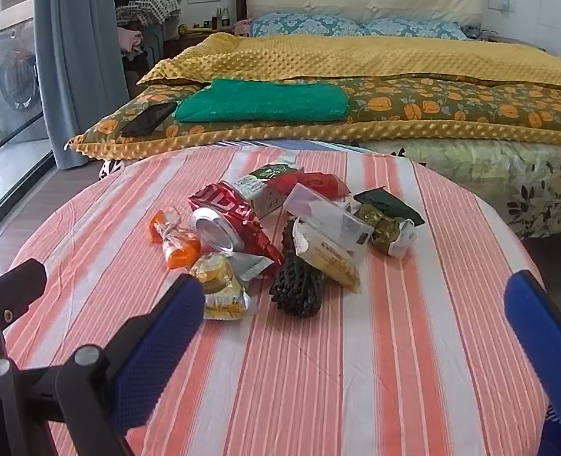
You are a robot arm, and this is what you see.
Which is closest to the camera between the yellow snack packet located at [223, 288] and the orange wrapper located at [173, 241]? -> the yellow snack packet
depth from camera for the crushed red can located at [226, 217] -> 344mm
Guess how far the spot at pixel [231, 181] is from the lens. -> 557mm
